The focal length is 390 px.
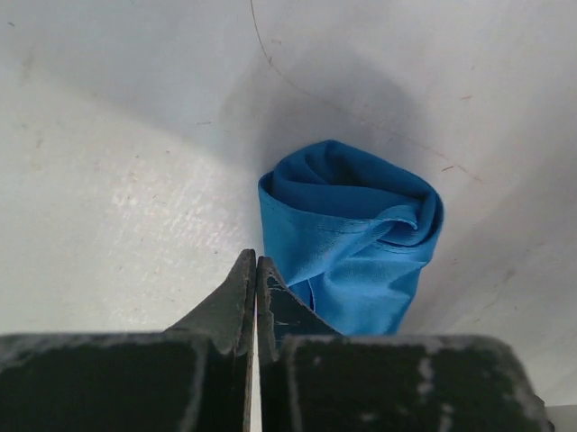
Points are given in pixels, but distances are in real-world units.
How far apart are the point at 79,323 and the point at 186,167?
102 mm

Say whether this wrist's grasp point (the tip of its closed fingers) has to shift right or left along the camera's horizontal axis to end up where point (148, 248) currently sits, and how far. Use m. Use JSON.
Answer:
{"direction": "left", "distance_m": 0.052}

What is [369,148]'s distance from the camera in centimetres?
17.9

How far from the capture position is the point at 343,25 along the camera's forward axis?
14.1 centimetres

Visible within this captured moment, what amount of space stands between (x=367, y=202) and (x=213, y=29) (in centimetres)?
8.7

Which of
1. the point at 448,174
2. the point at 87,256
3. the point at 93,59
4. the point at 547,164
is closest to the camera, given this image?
the point at 93,59

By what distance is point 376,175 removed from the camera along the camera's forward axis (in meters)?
0.17

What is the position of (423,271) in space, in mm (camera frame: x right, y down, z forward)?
(86, 36, 254)

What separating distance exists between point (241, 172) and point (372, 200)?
2.19 inches

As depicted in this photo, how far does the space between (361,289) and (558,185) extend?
14.3 centimetres

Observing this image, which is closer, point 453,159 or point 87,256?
point 87,256

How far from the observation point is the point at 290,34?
13.7cm

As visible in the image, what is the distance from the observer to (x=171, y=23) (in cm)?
12.2

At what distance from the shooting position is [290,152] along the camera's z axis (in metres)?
0.17

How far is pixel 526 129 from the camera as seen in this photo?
0.20 meters

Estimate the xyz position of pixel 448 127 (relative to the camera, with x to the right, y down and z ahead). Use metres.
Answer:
(0.074, -0.042, 0.186)

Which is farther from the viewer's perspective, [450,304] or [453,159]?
[450,304]

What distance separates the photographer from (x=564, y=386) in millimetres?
516

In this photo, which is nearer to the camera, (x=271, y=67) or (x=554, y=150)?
(x=271, y=67)

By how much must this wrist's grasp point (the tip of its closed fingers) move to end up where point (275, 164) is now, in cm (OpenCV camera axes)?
(0.6, -4.1, 1.9)

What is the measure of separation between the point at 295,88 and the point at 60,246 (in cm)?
11.6

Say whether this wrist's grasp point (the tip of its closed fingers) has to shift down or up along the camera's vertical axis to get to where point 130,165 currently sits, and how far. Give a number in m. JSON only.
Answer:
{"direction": "up", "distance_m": 0.038}

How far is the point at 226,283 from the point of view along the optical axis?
0.356 feet

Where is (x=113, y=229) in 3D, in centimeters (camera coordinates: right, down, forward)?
(-7.5, 0.6, 16.0)

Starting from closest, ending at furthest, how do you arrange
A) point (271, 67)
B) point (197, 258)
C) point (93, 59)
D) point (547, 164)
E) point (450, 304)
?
point (93, 59)
point (271, 67)
point (197, 258)
point (547, 164)
point (450, 304)

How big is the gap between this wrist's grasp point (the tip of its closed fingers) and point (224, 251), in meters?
0.04

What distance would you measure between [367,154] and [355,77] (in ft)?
0.11
